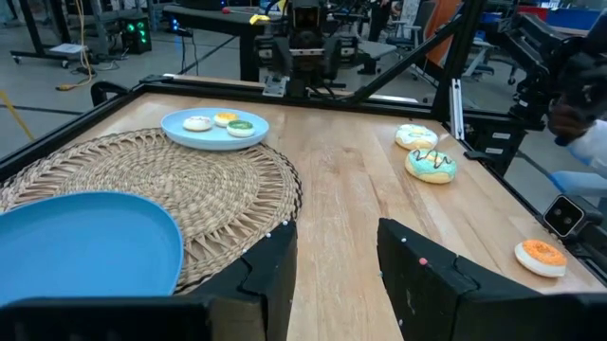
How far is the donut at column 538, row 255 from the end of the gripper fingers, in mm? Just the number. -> 349
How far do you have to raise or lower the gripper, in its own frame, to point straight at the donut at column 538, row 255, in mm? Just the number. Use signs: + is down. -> 147
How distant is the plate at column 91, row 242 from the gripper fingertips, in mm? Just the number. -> 286
